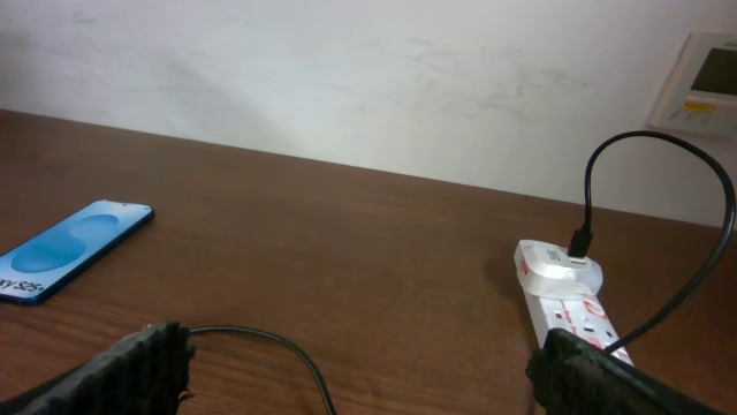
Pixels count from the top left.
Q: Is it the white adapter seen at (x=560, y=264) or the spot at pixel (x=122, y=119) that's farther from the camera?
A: The spot at pixel (x=122, y=119).
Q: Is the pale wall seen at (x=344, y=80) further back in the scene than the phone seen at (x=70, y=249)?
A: Yes.
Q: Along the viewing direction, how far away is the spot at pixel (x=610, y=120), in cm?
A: 53.9 cm.
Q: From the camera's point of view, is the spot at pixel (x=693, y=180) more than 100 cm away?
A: No.
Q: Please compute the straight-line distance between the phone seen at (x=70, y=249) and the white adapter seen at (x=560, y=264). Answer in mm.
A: 466 mm.
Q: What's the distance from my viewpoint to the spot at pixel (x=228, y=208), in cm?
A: 47.3 cm.
